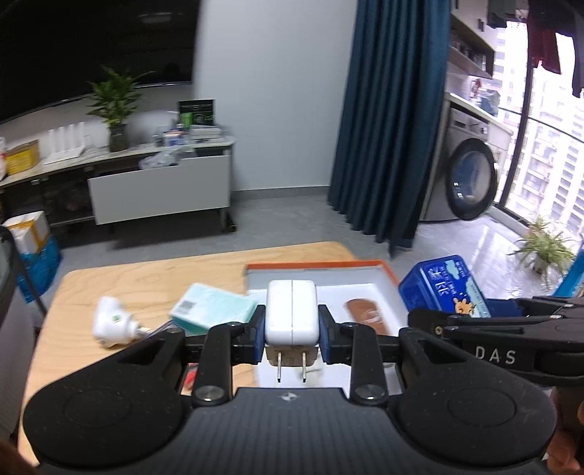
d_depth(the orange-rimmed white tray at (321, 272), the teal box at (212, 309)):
72 mm.
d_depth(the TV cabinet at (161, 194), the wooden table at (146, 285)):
495 mm.
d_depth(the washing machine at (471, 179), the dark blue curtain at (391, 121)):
200 mm.
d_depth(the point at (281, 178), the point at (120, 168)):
620 mm.
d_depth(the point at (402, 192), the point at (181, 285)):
654 mm.
